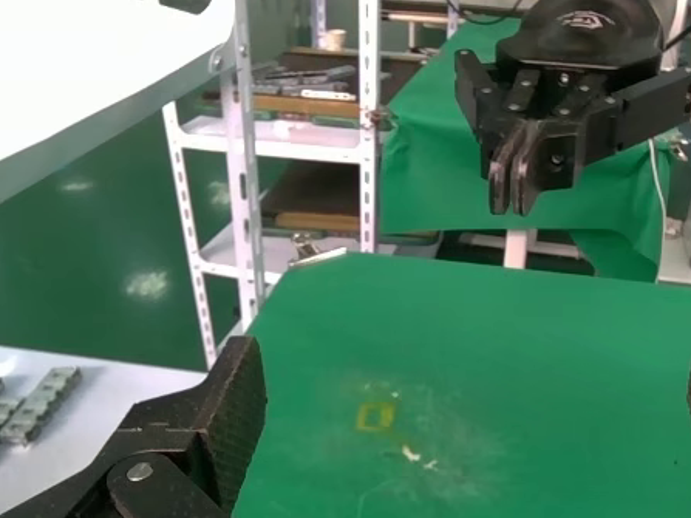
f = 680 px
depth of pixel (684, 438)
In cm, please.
about 51.6 centimetres
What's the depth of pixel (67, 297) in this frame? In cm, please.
about 210.0 centimetres
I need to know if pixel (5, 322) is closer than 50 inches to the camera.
no
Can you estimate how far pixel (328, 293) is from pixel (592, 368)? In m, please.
about 0.278 metres
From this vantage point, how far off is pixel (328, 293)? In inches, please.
about 27.9 inches
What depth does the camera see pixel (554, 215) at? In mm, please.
about 1264 millimetres
